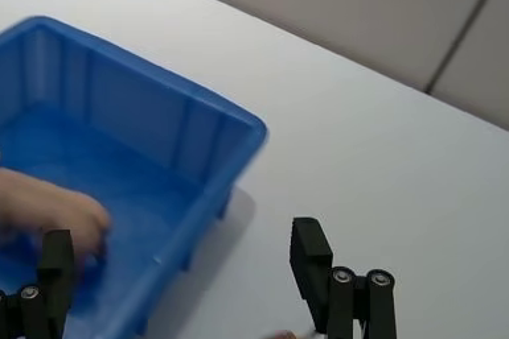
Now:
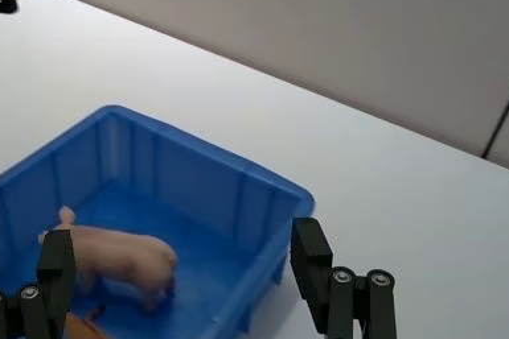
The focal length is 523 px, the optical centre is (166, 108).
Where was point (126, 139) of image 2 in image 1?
[55, 55]
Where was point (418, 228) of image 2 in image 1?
[362, 161]
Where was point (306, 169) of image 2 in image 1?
[249, 98]
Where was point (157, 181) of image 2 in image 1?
[90, 105]
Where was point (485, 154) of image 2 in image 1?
[429, 90]
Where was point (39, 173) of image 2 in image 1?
out of view
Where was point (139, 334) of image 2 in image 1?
hidden
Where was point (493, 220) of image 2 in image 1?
[433, 154]
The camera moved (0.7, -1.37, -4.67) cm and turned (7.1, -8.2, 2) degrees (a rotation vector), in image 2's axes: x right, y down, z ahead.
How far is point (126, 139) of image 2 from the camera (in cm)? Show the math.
In image 1: (55, 55)
Lens distortion: small
With the camera's turn undone = (55, 55) rotated by (-7.1, 8.2, -2) degrees = (131, 123)
Parallax in y = 123 - 139 = -16 px
Pixels from centre = 123 - 108 = 15 px
Depth = (focal length * move down - pixels from centre * move ahead) / parallax = (523 * (-1.37) - 15 * (-4.67)) / (-16) = (-716.51 - (-70.05)) / (-16) = -646.46 / (-16) = 40.4 cm
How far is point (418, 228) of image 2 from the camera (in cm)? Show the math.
In image 1: (362, 161)
Lens distortion: small
With the camera's turn undone = (362, 161) rotated by (-7.1, 8.2, -2) degrees = (461, 225)
Parallax in x = 461 - 418 = 43 px
Pixels from centre = 461 - 166 = 295 px
Depth = (focal length * move right - pixels from centre * move ahead) / parallax = (523 * 0.7 - 295 * (-4.67)) / 43 = (366.1 - (-1377.65)) / 43 = 1743.75 / 43 = 40.6 cm
